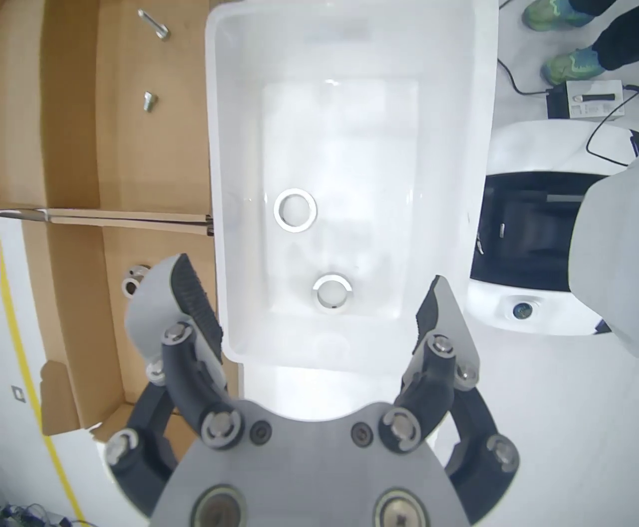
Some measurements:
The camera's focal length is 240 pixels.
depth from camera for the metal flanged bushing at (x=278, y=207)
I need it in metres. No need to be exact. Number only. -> 0.28
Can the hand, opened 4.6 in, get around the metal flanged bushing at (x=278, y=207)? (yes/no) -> Yes.
